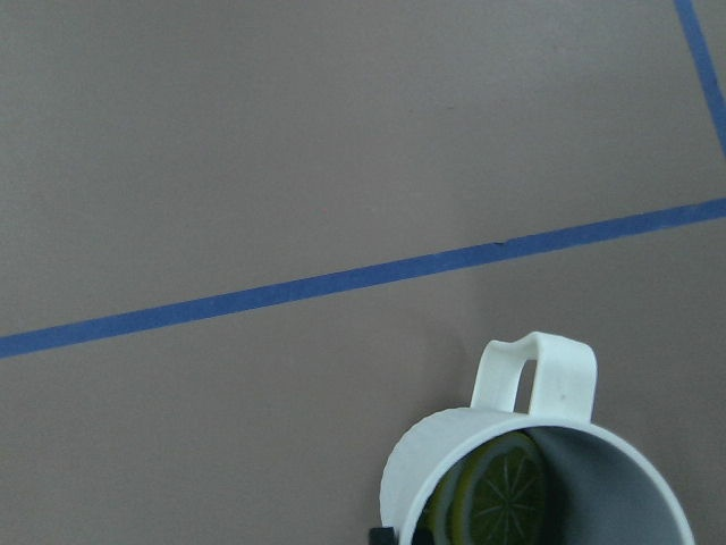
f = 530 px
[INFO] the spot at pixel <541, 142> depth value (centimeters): 28
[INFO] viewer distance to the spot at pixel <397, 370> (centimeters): 25
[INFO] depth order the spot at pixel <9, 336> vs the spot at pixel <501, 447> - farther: spot at pixel <9, 336>
